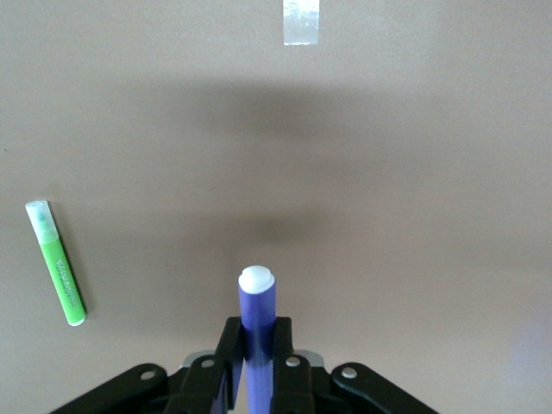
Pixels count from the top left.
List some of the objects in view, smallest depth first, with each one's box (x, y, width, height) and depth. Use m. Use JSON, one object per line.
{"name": "clear tape strip", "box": [283, 0, 36, 46], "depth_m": 0.223}
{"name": "green marker", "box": [25, 200, 60, 126], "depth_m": 0.287}

